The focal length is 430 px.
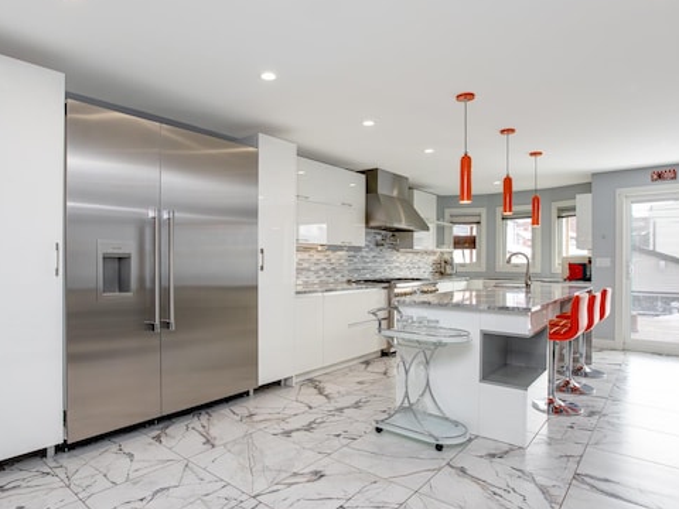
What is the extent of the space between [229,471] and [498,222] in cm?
650

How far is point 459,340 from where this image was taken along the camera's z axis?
106 inches

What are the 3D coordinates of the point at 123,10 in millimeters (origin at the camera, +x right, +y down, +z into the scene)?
(-1066, -1202, 2052)

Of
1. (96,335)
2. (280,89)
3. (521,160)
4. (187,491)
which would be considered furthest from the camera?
(521,160)

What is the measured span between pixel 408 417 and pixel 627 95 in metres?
2.83

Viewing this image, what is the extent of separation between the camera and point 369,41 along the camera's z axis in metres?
2.42

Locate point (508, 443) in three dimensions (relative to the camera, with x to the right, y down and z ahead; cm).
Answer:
(110, 124, 286)

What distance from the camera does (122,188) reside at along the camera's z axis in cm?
274

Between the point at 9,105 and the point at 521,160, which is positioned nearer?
the point at 9,105

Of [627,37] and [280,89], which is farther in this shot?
[280,89]

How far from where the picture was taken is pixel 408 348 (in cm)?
325

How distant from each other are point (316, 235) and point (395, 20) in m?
2.78

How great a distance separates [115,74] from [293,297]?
7.62 ft

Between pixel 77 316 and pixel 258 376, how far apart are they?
64.5 inches

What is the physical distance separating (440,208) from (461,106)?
15.9 ft

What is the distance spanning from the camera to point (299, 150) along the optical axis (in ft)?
15.6

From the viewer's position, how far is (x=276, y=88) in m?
3.04

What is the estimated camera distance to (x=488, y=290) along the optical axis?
4422mm

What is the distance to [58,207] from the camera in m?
2.45

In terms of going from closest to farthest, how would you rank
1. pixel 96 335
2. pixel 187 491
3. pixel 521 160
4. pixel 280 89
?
pixel 187 491 < pixel 96 335 < pixel 280 89 < pixel 521 160

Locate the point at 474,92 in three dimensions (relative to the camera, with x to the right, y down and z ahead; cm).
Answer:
(97, -117, 316)

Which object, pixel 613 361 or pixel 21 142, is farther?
pixel 613 361

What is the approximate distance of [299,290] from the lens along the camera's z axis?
4214 millimetres
